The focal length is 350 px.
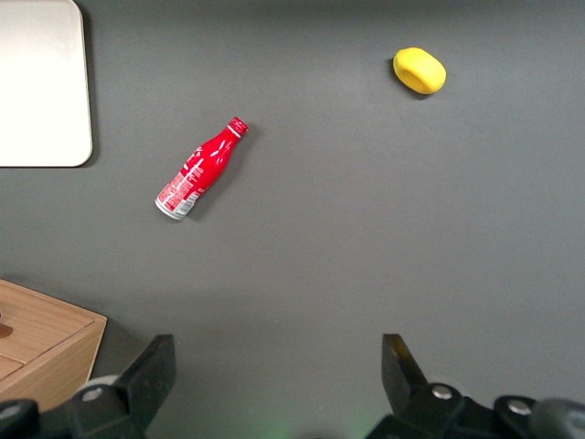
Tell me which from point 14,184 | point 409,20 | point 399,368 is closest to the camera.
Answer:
point 399,368

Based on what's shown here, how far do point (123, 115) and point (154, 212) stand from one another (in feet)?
0.552

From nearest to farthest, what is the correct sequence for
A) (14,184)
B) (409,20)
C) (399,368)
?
(399,368)
(409,20)
(14,184)

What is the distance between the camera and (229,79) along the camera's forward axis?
0.573 meters

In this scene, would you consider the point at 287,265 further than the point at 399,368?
Yes

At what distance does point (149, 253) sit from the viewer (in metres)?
0.610

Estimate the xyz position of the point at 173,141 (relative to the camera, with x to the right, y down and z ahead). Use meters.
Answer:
(-0.206, -0.131, 0.586)

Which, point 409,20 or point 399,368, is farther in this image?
point 409,20

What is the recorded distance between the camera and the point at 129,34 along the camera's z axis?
56.6 centimetres

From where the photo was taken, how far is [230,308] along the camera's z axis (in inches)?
24.39

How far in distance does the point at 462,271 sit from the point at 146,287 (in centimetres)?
55.2

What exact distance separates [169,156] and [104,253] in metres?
0.206

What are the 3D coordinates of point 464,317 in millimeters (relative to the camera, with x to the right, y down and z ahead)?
(296, 172, 616)

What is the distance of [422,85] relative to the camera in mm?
537

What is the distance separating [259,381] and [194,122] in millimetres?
470

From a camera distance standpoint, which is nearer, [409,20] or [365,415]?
[409,20]

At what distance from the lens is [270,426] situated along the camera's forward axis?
646 mm

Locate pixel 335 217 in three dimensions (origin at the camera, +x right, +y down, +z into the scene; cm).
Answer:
(6.6, -0.5, 59.7)

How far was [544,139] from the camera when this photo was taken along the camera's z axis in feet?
1.892

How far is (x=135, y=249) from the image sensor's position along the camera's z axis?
60.9cm

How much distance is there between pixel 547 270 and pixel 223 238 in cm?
56.4

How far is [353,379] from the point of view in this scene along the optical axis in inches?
24.91

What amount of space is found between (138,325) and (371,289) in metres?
0.418
